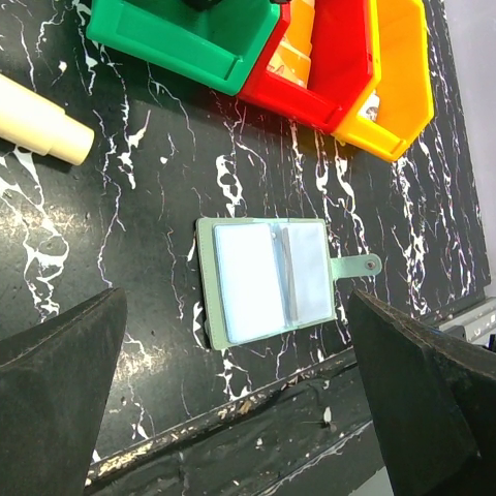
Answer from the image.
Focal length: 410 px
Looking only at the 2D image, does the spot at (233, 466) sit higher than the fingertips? No.
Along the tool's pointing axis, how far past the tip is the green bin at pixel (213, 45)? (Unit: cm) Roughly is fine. 22 centimeters or so.
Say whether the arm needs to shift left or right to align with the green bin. The answer is left.
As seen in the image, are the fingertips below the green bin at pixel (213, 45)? Yes.
